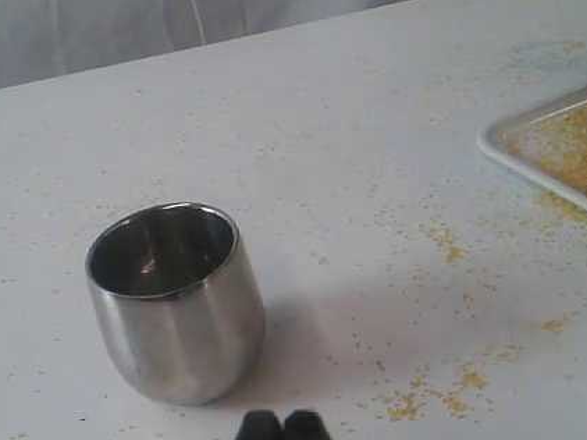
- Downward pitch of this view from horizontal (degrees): 34
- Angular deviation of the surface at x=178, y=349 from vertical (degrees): 1
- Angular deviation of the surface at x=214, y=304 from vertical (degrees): 4
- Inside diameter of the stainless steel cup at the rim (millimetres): 61
